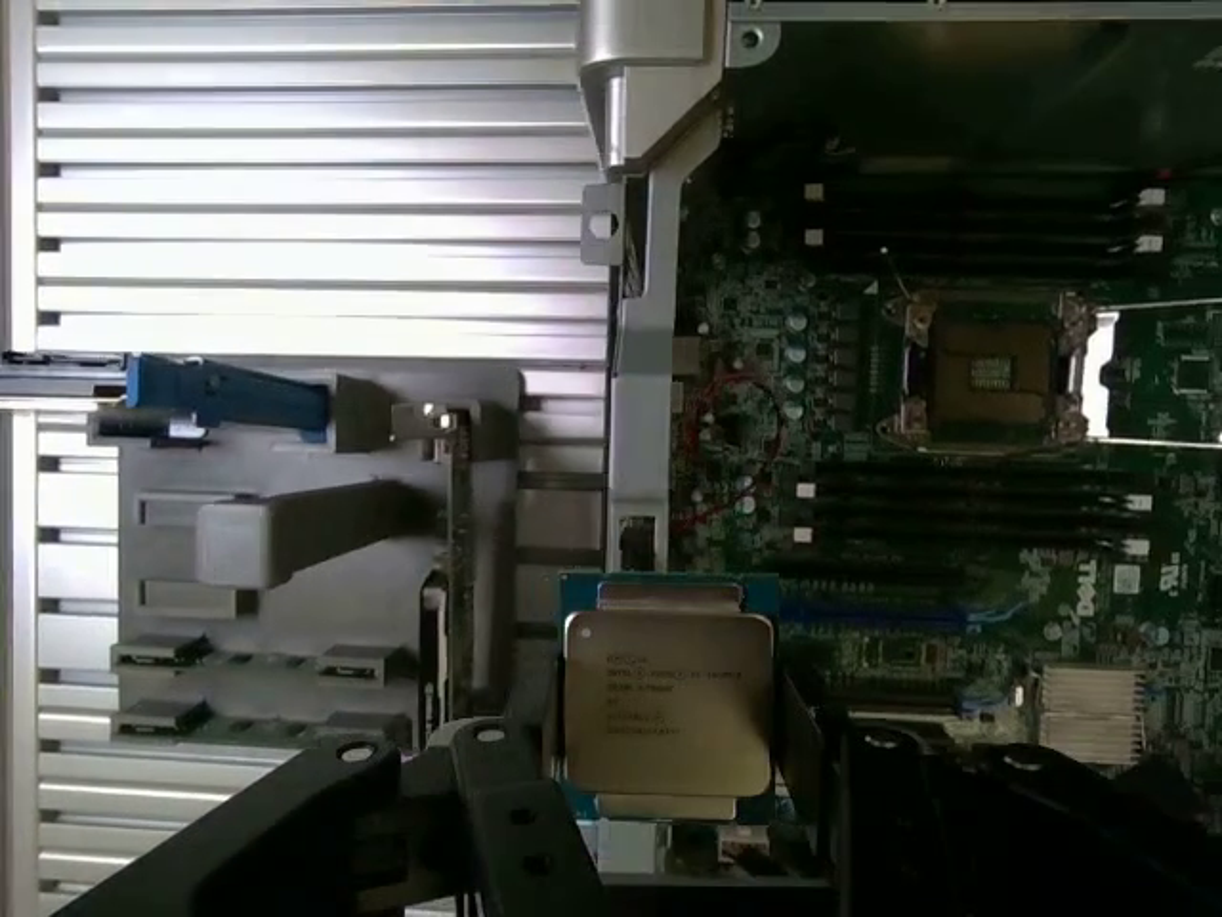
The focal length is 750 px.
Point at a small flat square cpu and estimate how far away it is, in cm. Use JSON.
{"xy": [665, 711], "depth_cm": 13.6}
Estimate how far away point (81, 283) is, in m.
0.405
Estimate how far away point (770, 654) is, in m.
0.136
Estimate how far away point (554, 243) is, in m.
0.381
